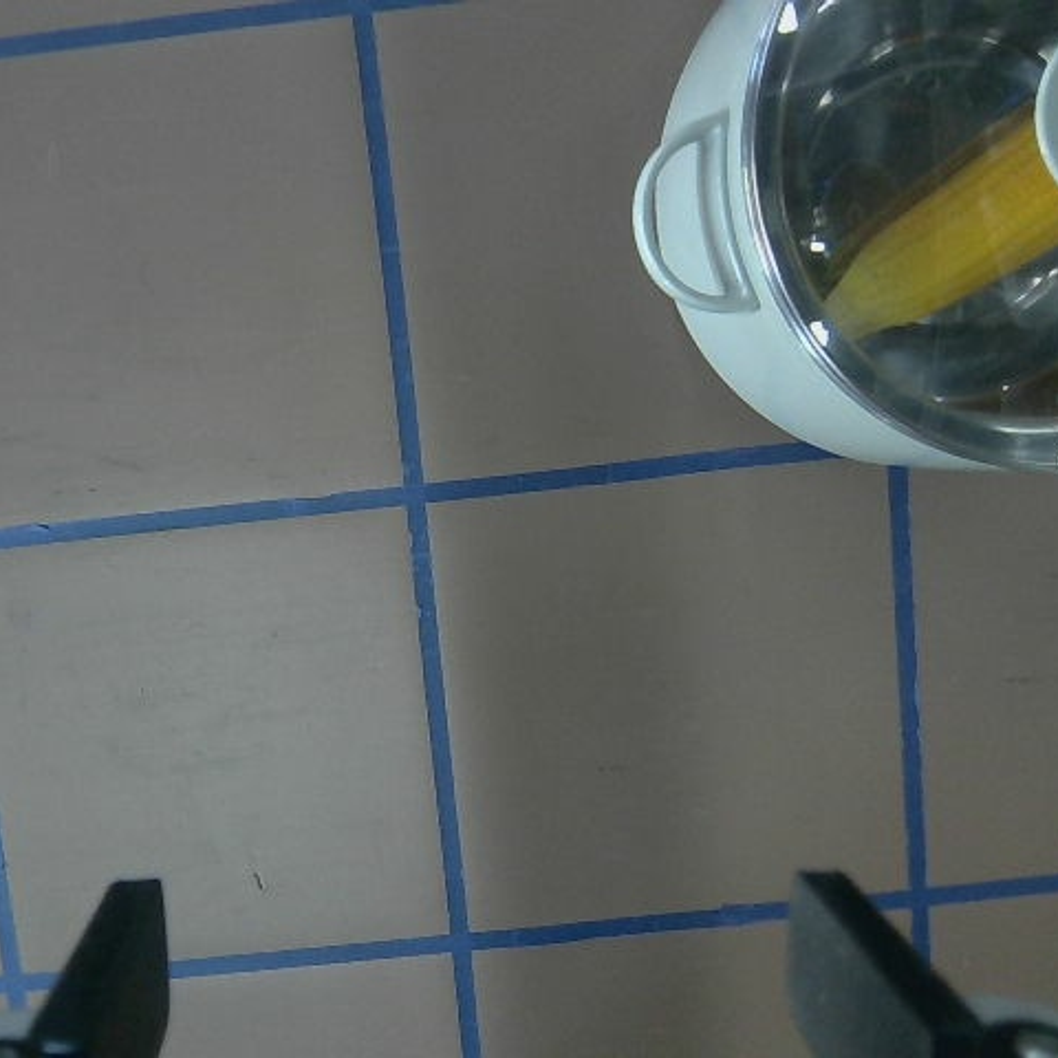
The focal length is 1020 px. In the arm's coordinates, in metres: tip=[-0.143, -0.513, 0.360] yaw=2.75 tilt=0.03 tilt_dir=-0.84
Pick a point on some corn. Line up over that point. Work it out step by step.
Corn: at (997, 214)
Going straight down, the gripper lands at: (436, 581)
Gap right in the image ≈ 0.224 m
Gap up in the image ≈ 0.160 m
Image right, in the arm's axes = (cos(yaw), sin(yaw)) = (cos(2.75), sin(2.75)) = (-0.924, 0.382)
Image up, in the arm's axes = (-sin(yaw), cos(yaw)) = (-0.382, -0.924)
Move = gap right * image right + gap up * image up = 0.224 * (-0.924, 0.382) + 0.160 * (-0.382, -0.924) = (-0.268, -0.062) m
Goal = tip + move = (-0.143, -0.513) + (-0.268, -0.062) = (-0.411, -0.575) m
Distance to move = sqrt((-0.268)^2 + (-0.062)^2) = 0.275 m
Lined up to begin with (within 0.02 m)? 0.275 >= 0.02, so no
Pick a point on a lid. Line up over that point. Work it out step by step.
Lid: at (915, 148)
Going straight down, the gripper lands at: (436, 581)
Gap right in the image ≈ 0.215 m
Gap up in the image ≈ 0.200 m
Image right, in the arm's axes = (cos(yaw), sin(yaw)) = (cos(2.75), sin(2.75)) = (-0.924, 0.382)
Image up, in the arm's axes = (-sin(yaw), cos(yaw)) = (-0.382, -0.924)
Move = gap right * image right + gap up * image up = 0.215 * (-0.924, 0.382) + 0.200 * (-0.382, -0.924) = (-0.275, -0.103) m
Goal = tip + move = (-0.143, -0.513) + (-0.275, -0.103) = (-0.418, -0.616) m
Distance to move = sqrt((-0.275)^2 + (-0.103)^2) = 0.294 m
Lined up to begin with (within 0.02 m)? 0.294 >= 0.02, so no
